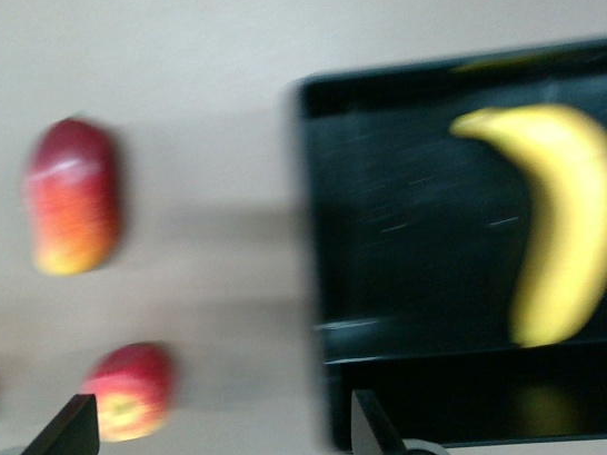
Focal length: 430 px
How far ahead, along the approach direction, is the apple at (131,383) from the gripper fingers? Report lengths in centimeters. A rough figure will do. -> ~16cm
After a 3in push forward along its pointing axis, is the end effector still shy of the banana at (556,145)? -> yep
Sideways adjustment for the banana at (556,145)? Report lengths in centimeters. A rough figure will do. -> 22cm to the right
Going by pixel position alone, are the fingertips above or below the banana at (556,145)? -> below
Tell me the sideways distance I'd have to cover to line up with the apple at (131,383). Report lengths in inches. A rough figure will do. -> 3in to the left
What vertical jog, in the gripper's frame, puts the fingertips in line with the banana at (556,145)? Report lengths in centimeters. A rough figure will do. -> 11cm up
